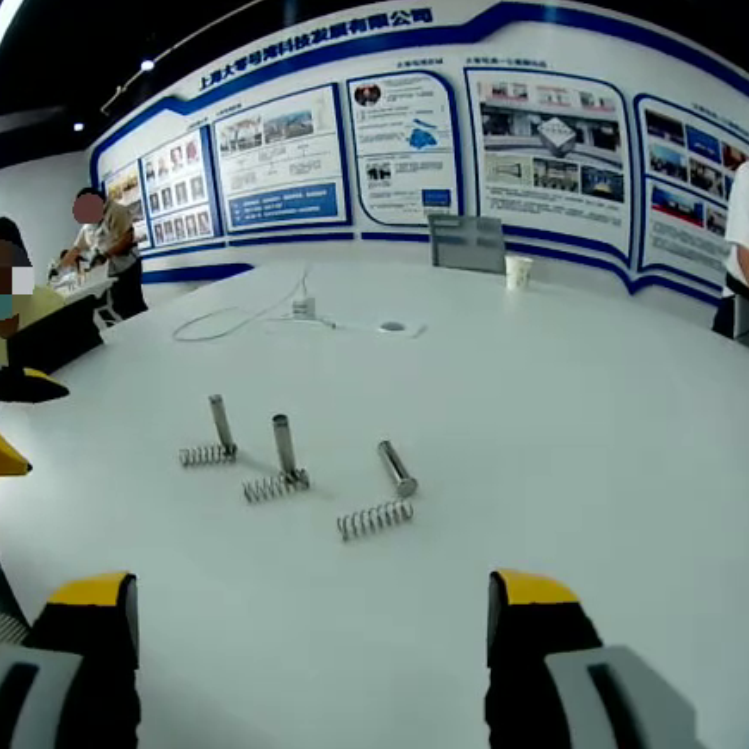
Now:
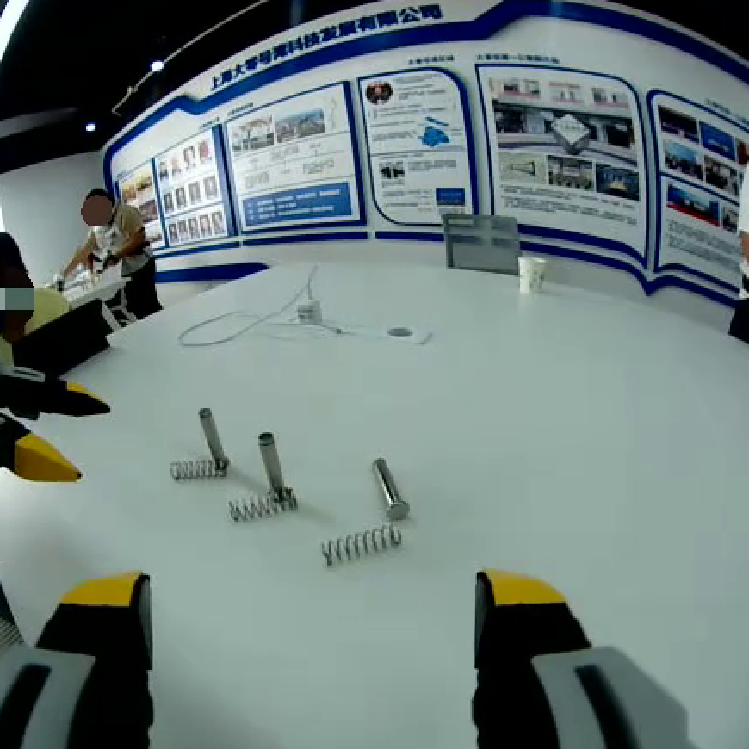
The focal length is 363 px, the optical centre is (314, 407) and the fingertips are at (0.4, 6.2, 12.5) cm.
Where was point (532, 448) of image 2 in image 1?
[528, 432]
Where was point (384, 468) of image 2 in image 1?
[390, 449]
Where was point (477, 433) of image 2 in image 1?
[475, 417]
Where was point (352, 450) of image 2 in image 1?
[355, 432]
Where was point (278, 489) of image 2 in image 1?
[290, 470]
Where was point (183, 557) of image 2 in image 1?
[193, 539]
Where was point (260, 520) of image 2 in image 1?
[273, 501]
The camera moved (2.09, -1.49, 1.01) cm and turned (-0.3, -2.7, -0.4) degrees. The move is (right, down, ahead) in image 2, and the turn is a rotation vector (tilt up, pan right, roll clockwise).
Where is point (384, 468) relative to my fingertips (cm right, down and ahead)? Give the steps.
Match in image 1: (390, 449)
Lens distortion: small
With the camera's turn undone = (390, 449) rotated by (0.3, 2.7, 0.4) degrees = (408, 448)
Disparity in x = 408 - 384 = 24 px
Pixels from centre = 408 - 314 = 94 px
Depth = (focal length · move right - pixels from centre · move ahead) / disparity = (363 · 2.09 - 94 · 1.01) / 24 = (758.67 - 94.94) / 24 = 663.73 / 24 = 27.7 cm
Right of the camera ≈ 5.5 cm
Down from the camera ≈ 4.8 cm
Offset = (right, down, depth) - fingertips = (5.5, 4.8, 27.7) - (0.4, 6.2, 12.5) = (5.1, -1.4, 15.2) cm
Between the fingers? no
